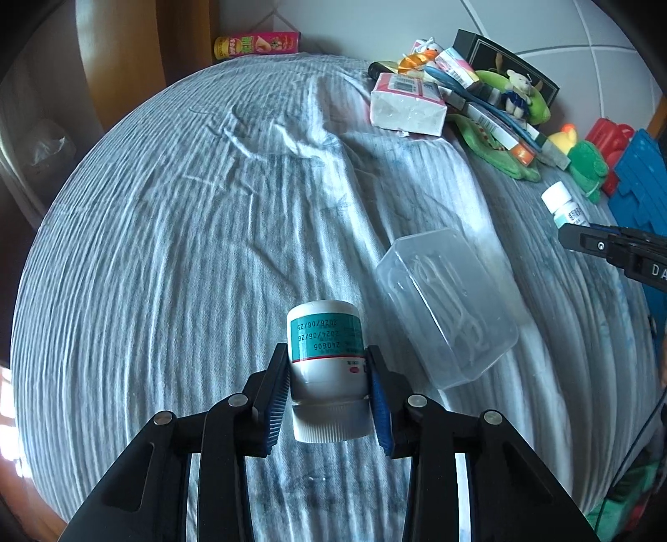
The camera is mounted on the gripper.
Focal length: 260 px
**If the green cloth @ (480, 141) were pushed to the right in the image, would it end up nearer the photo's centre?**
no

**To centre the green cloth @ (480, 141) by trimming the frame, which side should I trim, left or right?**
left

